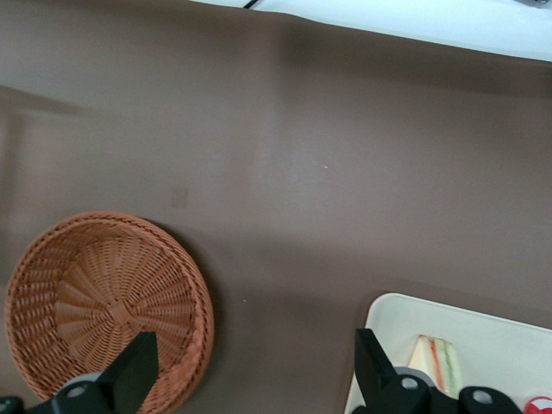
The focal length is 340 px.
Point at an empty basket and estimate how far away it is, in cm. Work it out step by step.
Location: (103, 306)
Edge pixels: (7, 297), (214, 324)
Span in pixels = √((214 - 7)² + (324 - 297)²) = 209 px
Physical span ≈ 29.3 cm
Distance = focal length × physical span / span in pixels = 340 × 29.3 / 209 = 47.7 cm
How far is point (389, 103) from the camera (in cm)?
46.2
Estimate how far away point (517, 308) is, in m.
0.450
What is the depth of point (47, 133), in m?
0.511
